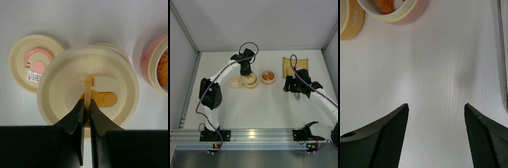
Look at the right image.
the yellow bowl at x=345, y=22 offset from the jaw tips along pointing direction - 6.8 inches
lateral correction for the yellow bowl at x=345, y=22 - Left
